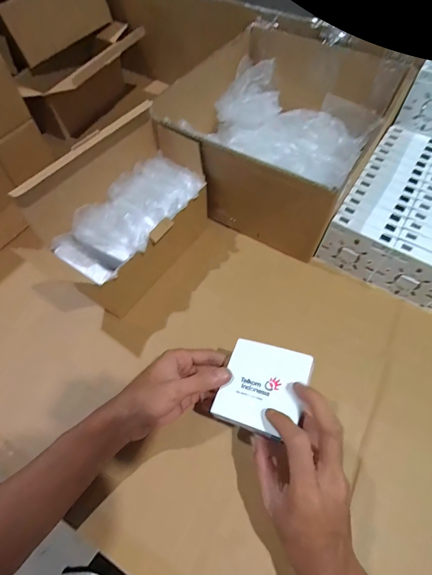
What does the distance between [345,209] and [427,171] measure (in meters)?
0.16

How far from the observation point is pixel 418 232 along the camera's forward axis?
0.42 metres

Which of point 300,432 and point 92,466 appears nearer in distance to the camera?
point 300,432

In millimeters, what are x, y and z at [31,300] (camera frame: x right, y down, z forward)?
(-279, 20, 478)

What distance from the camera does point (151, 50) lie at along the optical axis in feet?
2.38

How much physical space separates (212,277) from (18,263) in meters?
0.30

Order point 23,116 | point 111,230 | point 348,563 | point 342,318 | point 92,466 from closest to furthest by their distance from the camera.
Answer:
point 348,563
point 92,466
point 111,230
point 342,318
point 23,116

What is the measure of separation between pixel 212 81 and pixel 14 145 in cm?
49.1

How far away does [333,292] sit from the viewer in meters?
0.47

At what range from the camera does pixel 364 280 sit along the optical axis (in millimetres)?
483

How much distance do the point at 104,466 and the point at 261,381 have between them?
19.4cm

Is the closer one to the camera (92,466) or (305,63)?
(92,466)

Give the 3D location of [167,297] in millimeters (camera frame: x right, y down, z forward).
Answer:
(-71, 15, 468)

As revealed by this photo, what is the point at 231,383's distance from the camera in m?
0.33

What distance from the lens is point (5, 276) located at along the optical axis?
0.49 meters

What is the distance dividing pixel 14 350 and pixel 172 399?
0.28m

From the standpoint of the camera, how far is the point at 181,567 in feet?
1.43

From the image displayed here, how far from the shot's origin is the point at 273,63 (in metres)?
0.59

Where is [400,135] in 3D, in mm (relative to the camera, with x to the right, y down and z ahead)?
(307, -254, 525)

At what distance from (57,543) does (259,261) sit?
46.3cm

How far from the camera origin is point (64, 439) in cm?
31.6

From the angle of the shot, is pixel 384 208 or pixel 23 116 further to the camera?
pixel 23 116

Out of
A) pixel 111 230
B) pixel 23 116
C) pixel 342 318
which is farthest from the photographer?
pixel 23 116
